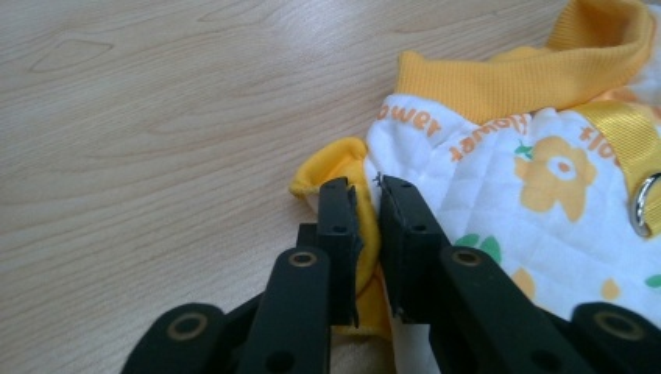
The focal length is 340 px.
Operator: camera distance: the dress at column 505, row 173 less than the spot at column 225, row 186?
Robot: yep
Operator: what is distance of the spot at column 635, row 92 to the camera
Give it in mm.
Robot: That's 112 mm.
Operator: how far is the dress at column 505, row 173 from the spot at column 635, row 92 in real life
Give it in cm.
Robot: My estimate is 6.3 cm.
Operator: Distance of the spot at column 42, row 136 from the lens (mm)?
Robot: I'd say 120 mm.
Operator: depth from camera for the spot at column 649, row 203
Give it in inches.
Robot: Roughly 3.7 in.
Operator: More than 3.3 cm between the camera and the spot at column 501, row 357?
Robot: yep
